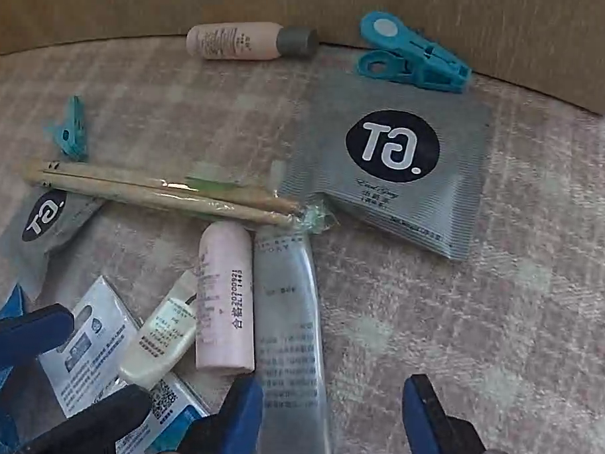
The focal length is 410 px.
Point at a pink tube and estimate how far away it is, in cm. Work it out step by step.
Pixel: (225, 313)
Opposite edges: (196, 298), (253, 298)
Size in the image = 253 - 196 = 57 px
True size ≈ 2.0 cm
Distance = focal length × true size / size in the image = 410 × 2.0 / 57 = 14.4 cm
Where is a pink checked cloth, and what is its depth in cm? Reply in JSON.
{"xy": [562, 340], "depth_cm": 12.6}
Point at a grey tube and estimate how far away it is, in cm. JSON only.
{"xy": [293, 366], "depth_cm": 13.3}
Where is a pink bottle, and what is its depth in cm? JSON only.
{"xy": [243, 41], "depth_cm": 17.5}
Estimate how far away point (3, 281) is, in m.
0.186
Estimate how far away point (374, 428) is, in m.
0.131
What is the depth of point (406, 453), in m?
0.126
